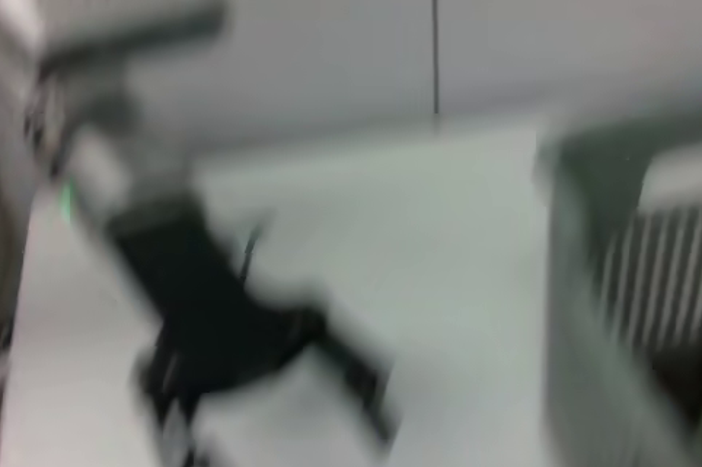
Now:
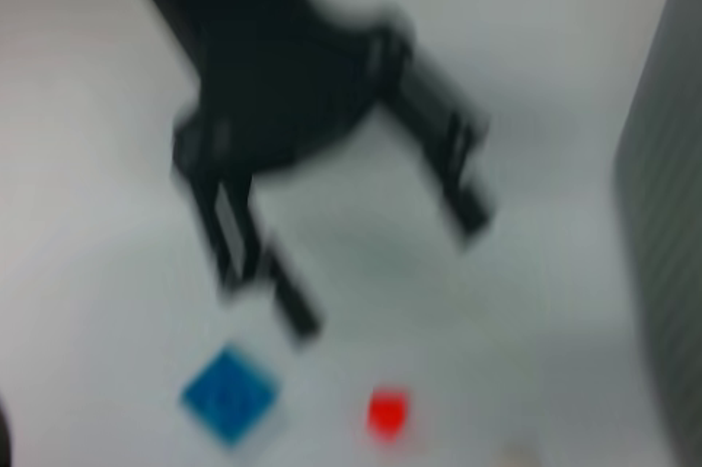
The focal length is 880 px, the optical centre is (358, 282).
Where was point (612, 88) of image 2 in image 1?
[540, 388]
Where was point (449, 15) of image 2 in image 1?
[401, 340]
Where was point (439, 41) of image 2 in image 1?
[393, 360]
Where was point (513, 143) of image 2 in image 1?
[460, 436]
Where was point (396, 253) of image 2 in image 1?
out of view
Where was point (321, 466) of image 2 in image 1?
out of view
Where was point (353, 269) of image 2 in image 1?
out of view
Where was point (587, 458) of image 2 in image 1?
out of view
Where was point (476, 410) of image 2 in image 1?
out of view
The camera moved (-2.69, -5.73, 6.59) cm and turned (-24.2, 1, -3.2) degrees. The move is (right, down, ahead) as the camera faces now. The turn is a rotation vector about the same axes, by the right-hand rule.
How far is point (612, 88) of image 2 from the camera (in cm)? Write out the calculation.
Same point in image 1: (540, 388)
Lens distortion: small
With the camera's turn undone = (540, 388) rotated by (24.2, -1, 3.2) degrees = (535, 18)
Parallax in x = 535 - 612 = -77 px
Pixels from centre = 535 - 358 = 177 px
Depth = (focal length × move right - pixels from centre × move ahead) / parallax = (880 × (-2.69) - 177 × 6.59) / (-77) = (-2367.2 - 1166.43) / (-77) = -3533.63 / (-77) = 45.9 cm
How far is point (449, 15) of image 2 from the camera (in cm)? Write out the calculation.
Same point in image 1: (401, 340)
Lens distortion: small
With the camera's turn undone = (401, 340) rotated by (24.2, -1, 3.2) degrees = (395, -43)
Parallax in y = -43 - 15 = -58 px
Pixels from centre = -43 - 282 = -325 px
Depth = (focal length × move down - pixels from centre × move ahead) / parallax = (880 × (-5.73) - (-325) × 6.59) / (-58) = (-5042.4 - (-2141.75)) / (-58) = -2900.65 / (-58) = 50.0 cm
